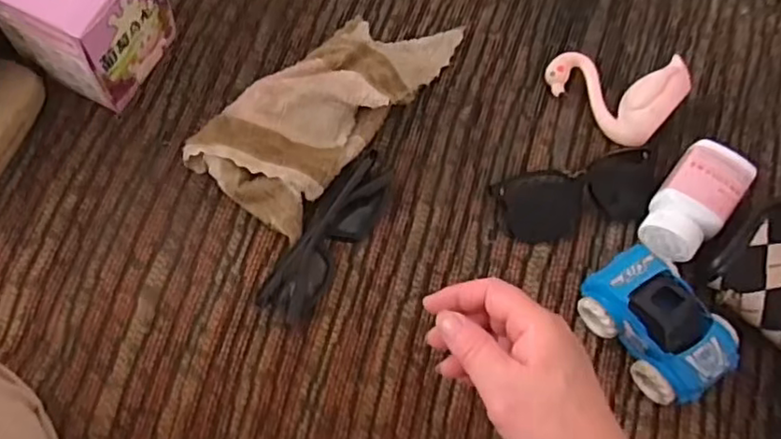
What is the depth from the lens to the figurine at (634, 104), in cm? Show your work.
Edges: (544, 82), (691, 87)
Actual span parallel to the image plane ≈ 12.5 cm
Apparent span = √((691 - 544)² + (87 - 82)²) = 147 px
Focal length ≈ 640 px
Distance from the camera = focal length · actual span / apparent span = 640 · 12.5 / 147 = 54.4 cm
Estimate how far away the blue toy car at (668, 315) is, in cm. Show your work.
Edges: (606, 264), (713, 388)
Actual span parallel to the image plane ≈ 11.8 cm
Apparent span = √((713 - 606)² + (388 - 264)²) = 164 px
Distance from the camera = focal length · actual span / apparent span = 640 · 11.8 / 164 = 46.0 cm
